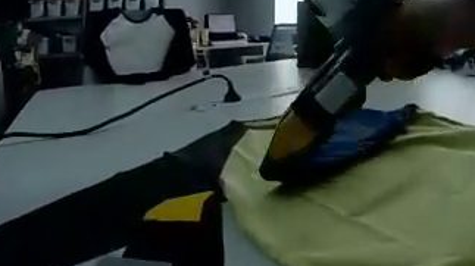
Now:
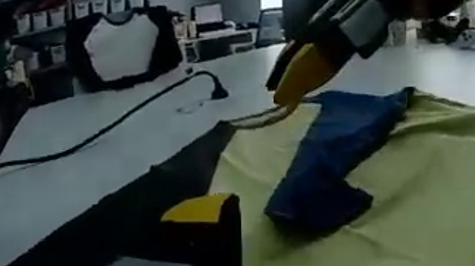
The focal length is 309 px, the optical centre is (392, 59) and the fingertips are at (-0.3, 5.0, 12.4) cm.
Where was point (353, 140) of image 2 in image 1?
[356, 145]
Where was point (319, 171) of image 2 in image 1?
[324, 166]
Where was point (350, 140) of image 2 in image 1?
[353, 145]
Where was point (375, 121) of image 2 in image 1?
[377, 131]
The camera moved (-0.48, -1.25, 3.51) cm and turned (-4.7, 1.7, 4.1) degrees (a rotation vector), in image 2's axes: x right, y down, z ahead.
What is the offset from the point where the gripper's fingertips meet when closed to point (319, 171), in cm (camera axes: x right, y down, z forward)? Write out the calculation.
Same point in image 1: (324, 166)
Lens distortion: small
Without the rotation = (324, 166) rotated by (4.7, -1.7, -4.1) degrees = (323, 144)
Disparity in y = 144 − 171 = -27 px
Pixels from centre = 144 − 59 = 85 px
Depth = (focal length × move down − pixels from centre × move ahead) ÷ disparity = (309 × (-1.25) − 85 × 3.51) ÷ (-27) = (-386.25 − 298.35) ÷ (-27) = -684.6 ÷ (-27) = 25.4 cm
Right of the camera ≈ -6.4 cm
Down from the camera ≈ 9.8 cm
From the fingertips = (right, down, depth) − fingertips = (-6.4, 9.8, 25.4) − (-0.3, 5.0, 12.4) = (-6.1, 4.8, 13.0) cm
Between the fingers? no
